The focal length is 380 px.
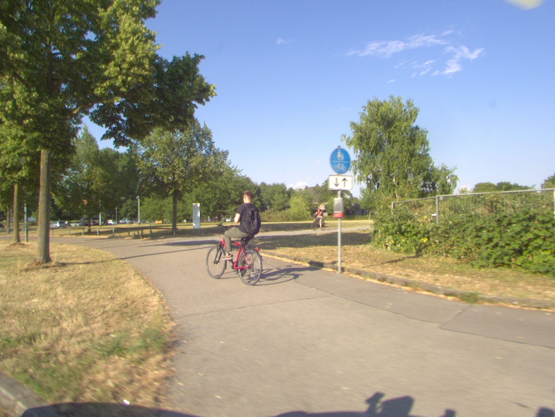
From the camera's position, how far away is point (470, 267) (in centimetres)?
986

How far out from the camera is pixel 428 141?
3426cm

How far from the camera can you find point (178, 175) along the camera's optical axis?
2184cm

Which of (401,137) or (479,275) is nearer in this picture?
(479,275)

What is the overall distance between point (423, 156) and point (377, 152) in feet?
13.6

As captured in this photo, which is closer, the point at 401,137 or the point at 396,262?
the point at 396,262

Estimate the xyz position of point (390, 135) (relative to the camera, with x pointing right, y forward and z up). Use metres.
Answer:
(10.21, 35.06, 6.39)

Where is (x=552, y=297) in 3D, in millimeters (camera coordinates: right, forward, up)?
(4338, 6206, -1355)

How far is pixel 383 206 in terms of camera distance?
17.5 meters

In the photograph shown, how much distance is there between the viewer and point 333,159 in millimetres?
8886

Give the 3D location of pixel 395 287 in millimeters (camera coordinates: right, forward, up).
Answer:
(2250, 7315, -1459)

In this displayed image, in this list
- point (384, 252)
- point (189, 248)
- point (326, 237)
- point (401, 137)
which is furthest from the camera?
point (401, 137)

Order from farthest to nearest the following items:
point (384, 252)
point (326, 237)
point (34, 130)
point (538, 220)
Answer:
1. point (326, 237)
2. point (384, 252)
3. point (538, 220)
4. point (34, 130)

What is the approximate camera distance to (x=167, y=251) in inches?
574

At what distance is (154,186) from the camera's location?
26.5 metres

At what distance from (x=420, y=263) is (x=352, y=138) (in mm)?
25087

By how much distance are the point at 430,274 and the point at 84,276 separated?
8.43 m

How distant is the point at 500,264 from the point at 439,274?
2036 mm

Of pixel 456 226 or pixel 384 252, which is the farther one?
pixel 384 252

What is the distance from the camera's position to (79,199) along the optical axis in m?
30.0

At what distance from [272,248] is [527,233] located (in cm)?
797

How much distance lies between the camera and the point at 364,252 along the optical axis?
45.9ft

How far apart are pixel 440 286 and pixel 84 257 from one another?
11774 mm
